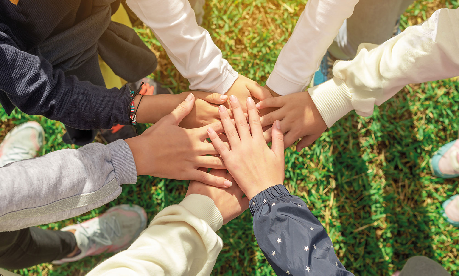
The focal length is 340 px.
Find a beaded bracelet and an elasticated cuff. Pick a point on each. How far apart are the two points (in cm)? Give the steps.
Beaded bracelet: pixel (133, 105), depth ≈ 50.3 cm
Elasticated cuff: pixel (331, 99), depth ≈ 51.6 cm
Difference in the image plane ≈ 30.0 cm
Depth difference = 51.6 − 50.3 = 1.3 cm
Straight-line distance = √(difference in the image plane² + depth difference²) = √(30.0² + 1.3²) = 30.0 cm
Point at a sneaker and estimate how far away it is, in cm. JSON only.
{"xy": [107, 231], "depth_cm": 68.8}
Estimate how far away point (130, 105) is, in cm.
49.9
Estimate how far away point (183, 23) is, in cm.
47.8
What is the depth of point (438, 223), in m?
0.700
